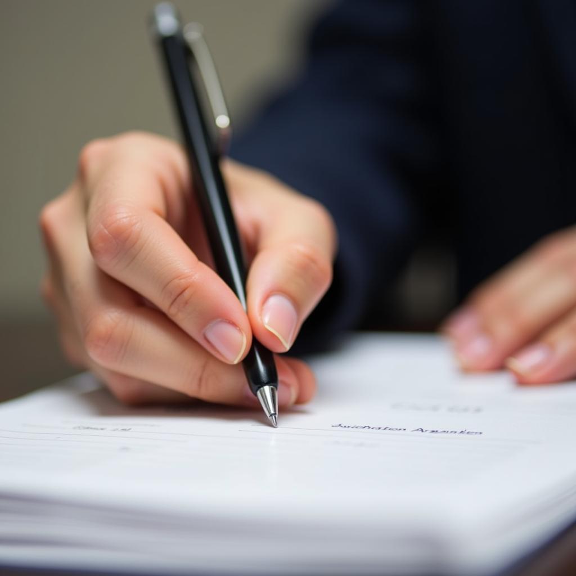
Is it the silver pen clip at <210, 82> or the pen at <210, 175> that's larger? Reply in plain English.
I think the pen.

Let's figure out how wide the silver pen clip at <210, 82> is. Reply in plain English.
I'd estimate 0.5 cm.

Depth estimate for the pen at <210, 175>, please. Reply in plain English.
Looks like 30.2 cm.

